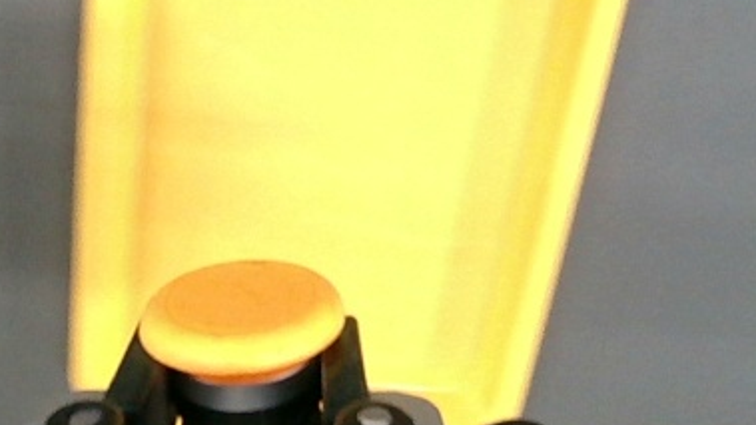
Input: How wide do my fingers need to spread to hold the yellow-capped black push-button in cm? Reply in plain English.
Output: The yellow-capped black push-button: about 3.8 cm.
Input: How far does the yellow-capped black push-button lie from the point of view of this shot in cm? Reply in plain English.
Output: I'd say 14.2 cm.
